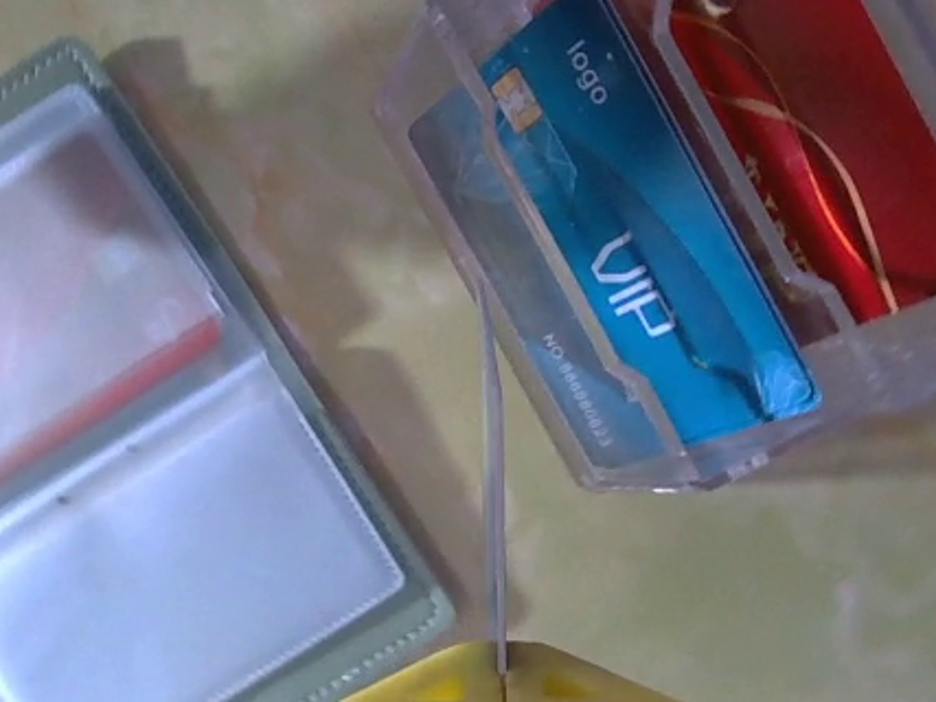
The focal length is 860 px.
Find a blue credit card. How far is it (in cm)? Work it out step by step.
Pixel: (649, 246)
Opposite edges: (530, 25), (747, 426)
Size in pixels = sqrt((747 - 530)**2 + (426 - 25)**2) = 456 px
Physical size ~ 8.6 cm
Distance = focal length * physical size / size in pixels = 860 * 8.6 / 456 = 16.2 cm
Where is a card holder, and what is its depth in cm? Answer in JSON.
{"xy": [40, 374], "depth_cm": 19.1}
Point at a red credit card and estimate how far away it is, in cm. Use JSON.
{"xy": [792, 64], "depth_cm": 14.8}
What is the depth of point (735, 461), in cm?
16.9
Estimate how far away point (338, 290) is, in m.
0.200
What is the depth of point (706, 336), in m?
0.162
